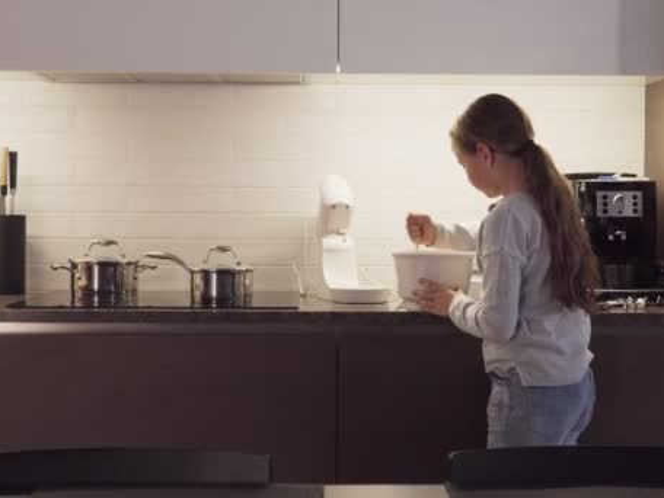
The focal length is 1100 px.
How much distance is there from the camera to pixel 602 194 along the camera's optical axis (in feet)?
9.72

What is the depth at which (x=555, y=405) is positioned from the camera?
7.69ft

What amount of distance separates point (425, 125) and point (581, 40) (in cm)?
59

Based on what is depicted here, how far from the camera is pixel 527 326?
2.34m

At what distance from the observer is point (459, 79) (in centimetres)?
313

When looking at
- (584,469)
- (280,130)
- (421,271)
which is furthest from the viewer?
(280,130)

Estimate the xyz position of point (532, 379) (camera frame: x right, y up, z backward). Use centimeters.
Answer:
(43, -28, -234)

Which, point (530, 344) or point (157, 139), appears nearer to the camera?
point (530, 344)

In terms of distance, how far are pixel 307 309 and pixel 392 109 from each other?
33.3 inches

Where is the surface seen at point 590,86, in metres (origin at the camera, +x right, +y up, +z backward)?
(0.79, 0.50, -3.36)

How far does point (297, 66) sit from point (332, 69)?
10 centimetres

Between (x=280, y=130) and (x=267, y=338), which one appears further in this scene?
(x=280, y=130)

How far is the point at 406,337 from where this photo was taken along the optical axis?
279 centimetres

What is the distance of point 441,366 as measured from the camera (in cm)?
280

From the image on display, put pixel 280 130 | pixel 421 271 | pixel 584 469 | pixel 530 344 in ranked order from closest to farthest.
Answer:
pixel 584 469
pixel 530 344
pixel 421 271
pixel 280 130

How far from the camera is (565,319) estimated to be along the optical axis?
2.36 metres

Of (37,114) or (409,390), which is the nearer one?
(409,390)

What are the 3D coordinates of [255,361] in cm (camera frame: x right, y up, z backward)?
(-19, -29, -280)

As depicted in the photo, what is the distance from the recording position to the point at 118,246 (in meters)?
3.38

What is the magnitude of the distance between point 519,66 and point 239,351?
1088 mm

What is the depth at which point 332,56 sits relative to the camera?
3.00 meters

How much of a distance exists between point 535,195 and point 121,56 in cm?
127

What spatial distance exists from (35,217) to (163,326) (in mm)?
831
